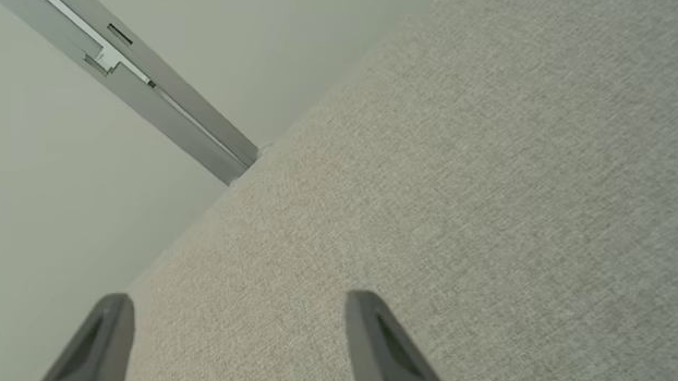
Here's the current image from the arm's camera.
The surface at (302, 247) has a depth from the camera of 0.290 m.
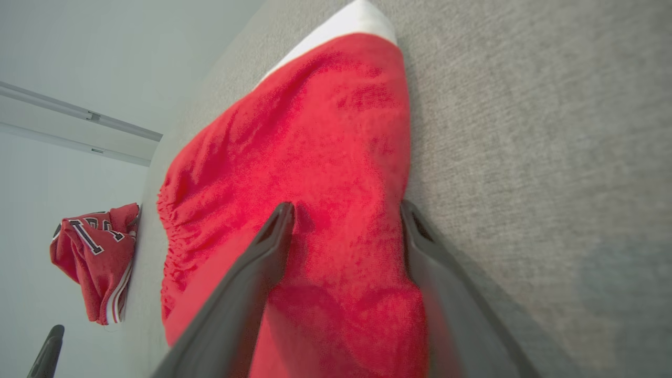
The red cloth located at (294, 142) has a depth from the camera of 0.125 m.
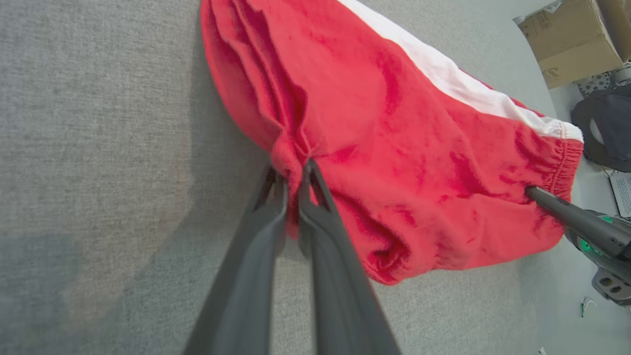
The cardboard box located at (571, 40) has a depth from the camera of 0.949 m.
